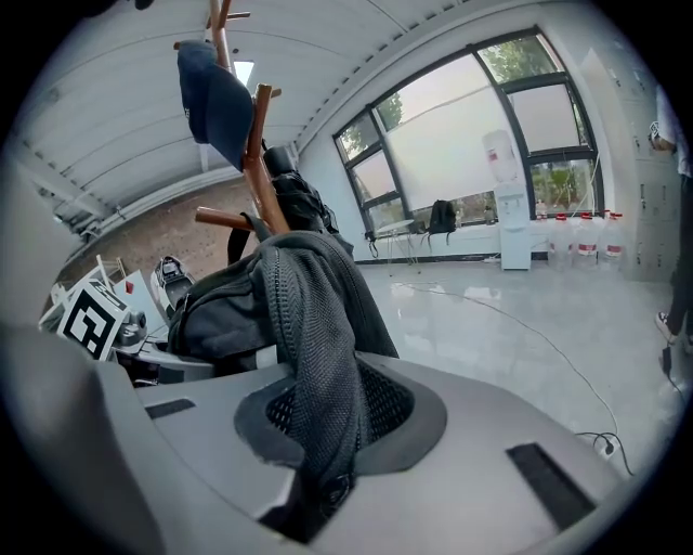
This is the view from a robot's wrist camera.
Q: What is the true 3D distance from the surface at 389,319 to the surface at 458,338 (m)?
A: About 0.60 m
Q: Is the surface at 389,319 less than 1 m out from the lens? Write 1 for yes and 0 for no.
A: 0
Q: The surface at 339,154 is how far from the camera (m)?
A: About 2.52 m
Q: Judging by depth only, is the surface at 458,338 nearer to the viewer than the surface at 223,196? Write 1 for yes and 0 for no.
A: 1
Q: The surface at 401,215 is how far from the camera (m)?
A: About 2.47 m
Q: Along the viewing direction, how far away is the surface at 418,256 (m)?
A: About 2.25 m
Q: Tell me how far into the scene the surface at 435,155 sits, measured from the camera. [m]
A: About 1.68 m
